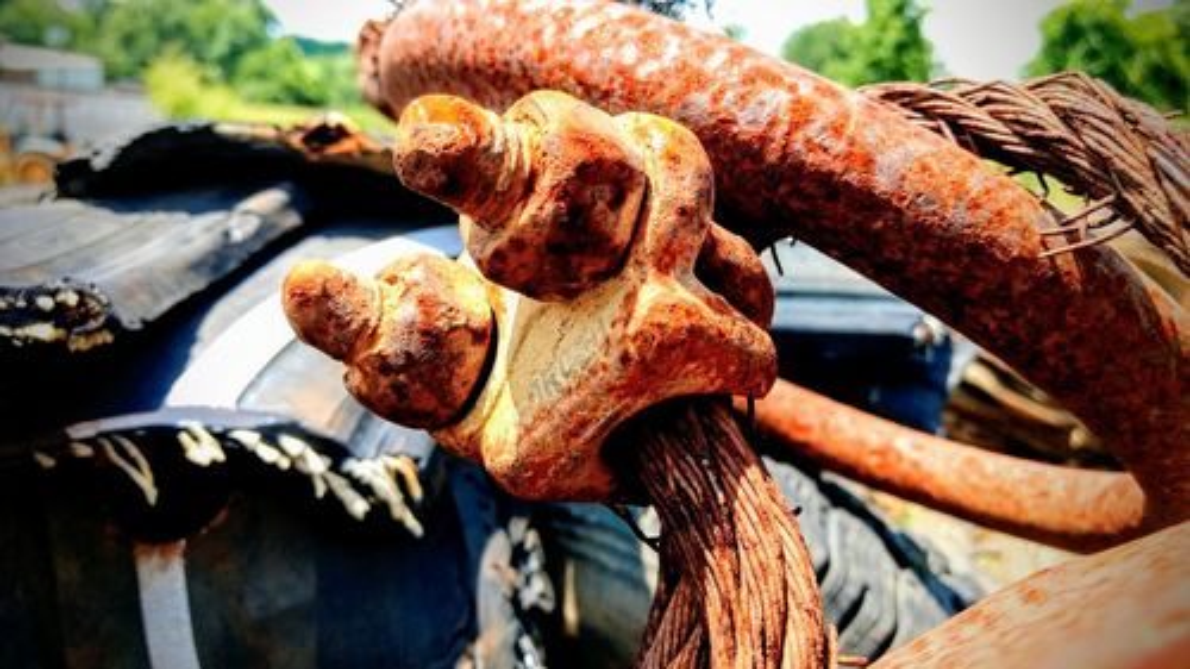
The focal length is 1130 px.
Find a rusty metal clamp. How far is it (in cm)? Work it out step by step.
Location: (546, 291)
Endpoints: (303, 339), (750, 248)
Size in the image = sqrt((750 - 303)**2 + (339 - 248)**2) = 456 px
Actual size ~ 9.5 cm
Depth = focal length * actual size / size in the image = 1130 * 9.5 / 456 = 23.5 cm
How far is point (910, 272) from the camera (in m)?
0.242
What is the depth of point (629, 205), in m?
0.235
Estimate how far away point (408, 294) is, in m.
0.237
